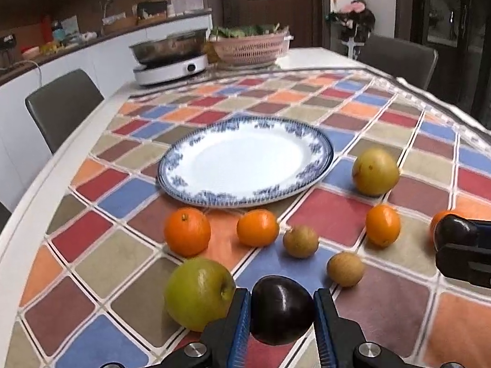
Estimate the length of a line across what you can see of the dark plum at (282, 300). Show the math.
Actual size ≈ 2.9 cm
Endpoints: (281, 345), (283, 276)
Size in the image = √((283 - 281)² + (345 - 276)²) = 69 px
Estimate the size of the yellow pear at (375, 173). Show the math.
Actual size ≈ 4.6 cm
Endpoints: (358, 156), (391, 189)
Size in the image = √((391 - 358)² + (189 - 156)²) = 47 px
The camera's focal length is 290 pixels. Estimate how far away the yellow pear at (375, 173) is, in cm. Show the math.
Distance = focal length · actual size / size in the image = 290 · 4.6 / 47 = 28.4 cm
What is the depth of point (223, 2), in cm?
177.5
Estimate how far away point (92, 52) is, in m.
1.372
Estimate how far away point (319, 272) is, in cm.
22.1
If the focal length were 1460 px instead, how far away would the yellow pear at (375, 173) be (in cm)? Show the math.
Distance = focal length · actual size / size in the image = 1460 · 4.6 / 47 = 142.9 cm
